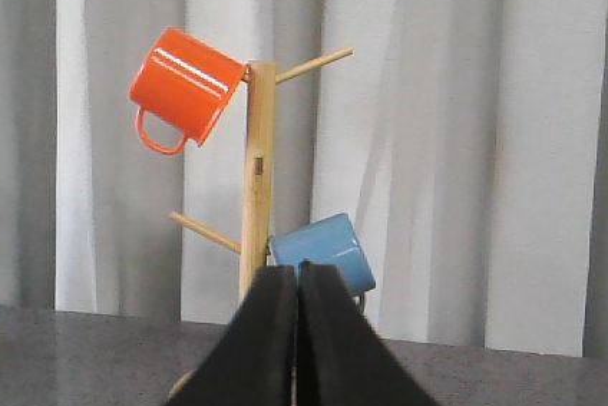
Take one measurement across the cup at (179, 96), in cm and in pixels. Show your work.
True size ≈ 6.5 cm
Edges: (138, 74), (217, 117)
Apparent size = √((217 - 138)² + (117 - 74)²) = 90 px
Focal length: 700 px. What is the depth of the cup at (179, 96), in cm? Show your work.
Depth = focal length × true size / apparent size = 700 × 6.5 / 90 = 50.6 cm
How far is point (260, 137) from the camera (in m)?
0.522
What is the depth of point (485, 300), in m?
0.716
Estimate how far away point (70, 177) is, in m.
0.714
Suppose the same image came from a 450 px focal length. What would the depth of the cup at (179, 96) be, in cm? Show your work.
Depth = focal length × true size / apparent size = 450 × 6.5 / 90 = 32.5 cm
